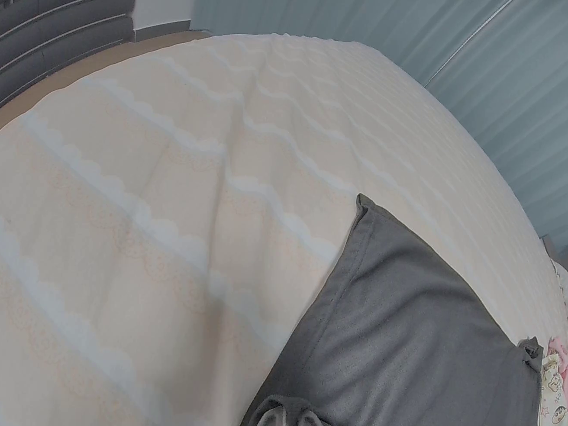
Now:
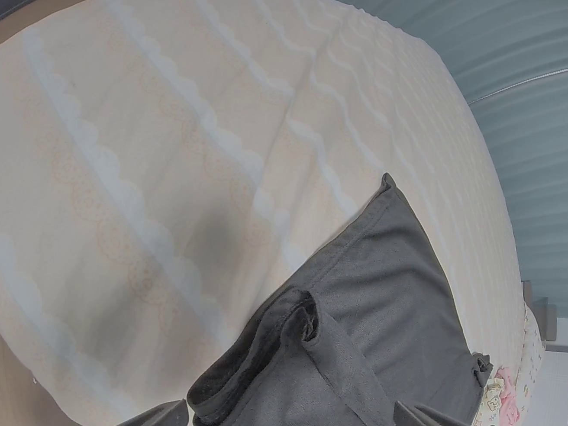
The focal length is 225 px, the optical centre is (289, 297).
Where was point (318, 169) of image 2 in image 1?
[277, 222]
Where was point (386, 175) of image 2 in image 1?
[360, 197]
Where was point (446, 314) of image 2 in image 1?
[477, 320]
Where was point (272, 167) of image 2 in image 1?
[220, 243]
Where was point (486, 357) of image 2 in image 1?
[533, 341]
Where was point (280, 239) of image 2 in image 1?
[250, 322]
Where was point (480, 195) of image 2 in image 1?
[469, 173]
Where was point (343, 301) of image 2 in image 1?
[348, 366]
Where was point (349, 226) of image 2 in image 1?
[331, 274]
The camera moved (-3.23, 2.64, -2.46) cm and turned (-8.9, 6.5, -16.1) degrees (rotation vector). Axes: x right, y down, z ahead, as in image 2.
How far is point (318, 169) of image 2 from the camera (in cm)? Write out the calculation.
In image 1: (277, 222)
Lens distortion: too large to triangulate
Depth: about 17.4 cm
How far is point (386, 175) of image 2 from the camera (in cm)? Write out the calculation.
In image 1: (360, 197)
Lens distortion: too large to triangulate
Depth: about 21.9 cm
